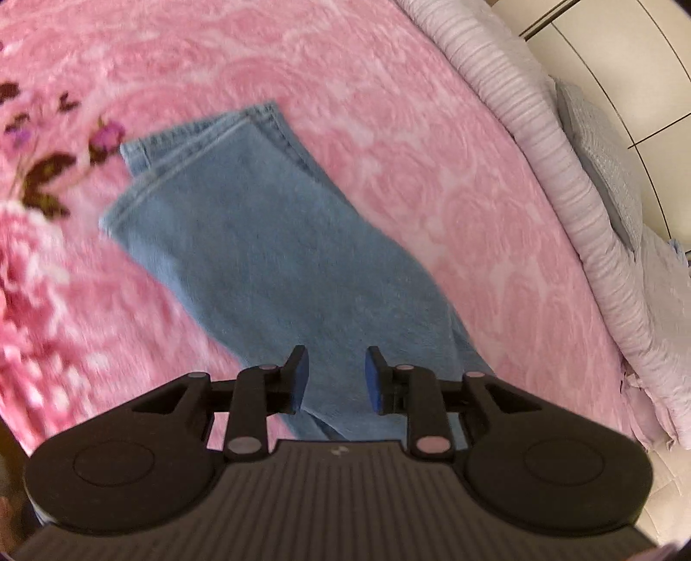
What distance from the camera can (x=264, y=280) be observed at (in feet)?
0.812

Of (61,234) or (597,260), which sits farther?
(597,260)

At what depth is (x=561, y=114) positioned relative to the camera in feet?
1.922

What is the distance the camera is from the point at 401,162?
1.276 feet

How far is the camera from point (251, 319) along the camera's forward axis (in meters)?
0.233

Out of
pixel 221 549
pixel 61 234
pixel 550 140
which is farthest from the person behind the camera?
pixel 550 140

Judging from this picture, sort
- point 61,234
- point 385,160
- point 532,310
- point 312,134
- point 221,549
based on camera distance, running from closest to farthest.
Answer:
point 221,549, point 61,234, point 312,134, point 385,160, point 532,310

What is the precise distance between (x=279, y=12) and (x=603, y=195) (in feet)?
2.438

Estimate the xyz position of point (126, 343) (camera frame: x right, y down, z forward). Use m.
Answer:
(-0.146, 0.042, 0.186)

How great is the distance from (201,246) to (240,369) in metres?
0.095

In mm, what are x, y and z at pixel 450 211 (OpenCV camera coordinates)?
(144, -93, 410)

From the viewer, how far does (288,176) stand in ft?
0.938

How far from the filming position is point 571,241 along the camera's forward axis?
60.0 centimetres

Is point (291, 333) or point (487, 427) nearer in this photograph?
point (487, 427)

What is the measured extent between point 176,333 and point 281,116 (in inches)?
9.43

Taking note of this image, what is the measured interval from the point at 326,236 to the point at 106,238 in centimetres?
18.4

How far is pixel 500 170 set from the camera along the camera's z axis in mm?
515

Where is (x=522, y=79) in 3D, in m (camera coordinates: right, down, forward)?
(0.374, -0.419, 0.505)

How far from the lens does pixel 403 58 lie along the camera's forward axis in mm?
483

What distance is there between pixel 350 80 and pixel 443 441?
0.455 m

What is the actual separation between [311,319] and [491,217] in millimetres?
348

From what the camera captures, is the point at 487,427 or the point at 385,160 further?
the point at 385,160

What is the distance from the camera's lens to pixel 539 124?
52.0cm
